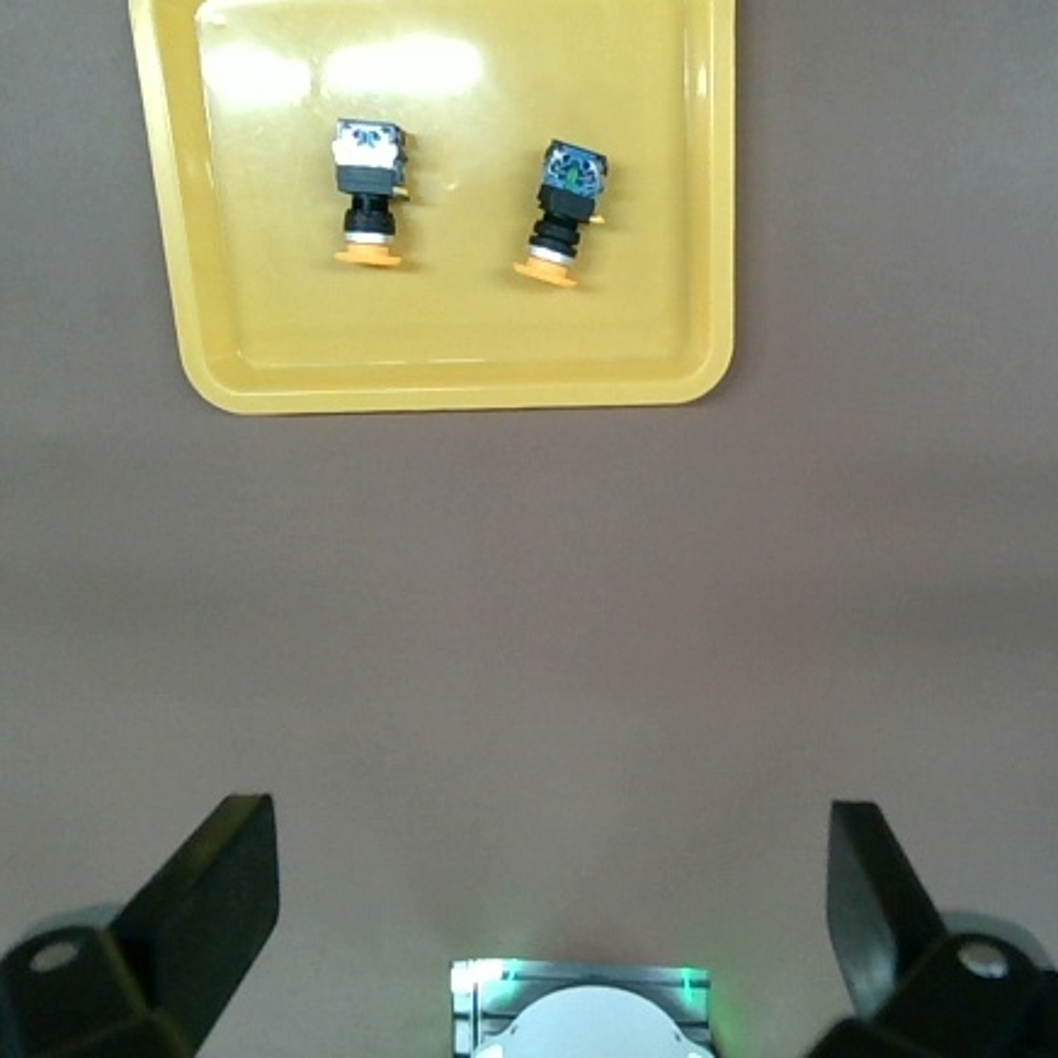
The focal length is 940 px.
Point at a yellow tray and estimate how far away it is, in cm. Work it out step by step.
Position in the image: (508, 37)
Edge pixels: (156, 177), (731, 158)
Apparent size = sqrt((731 - 156)^2 + (177 - 158)^2) = 575 px
True size ≈ 33.3 cm
Depth = focal length * true size / apparent size = 940 * 33.3 / 575 = 54.4 cm
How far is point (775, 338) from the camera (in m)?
0.583
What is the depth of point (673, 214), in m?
0.566
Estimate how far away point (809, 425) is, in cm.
59.6
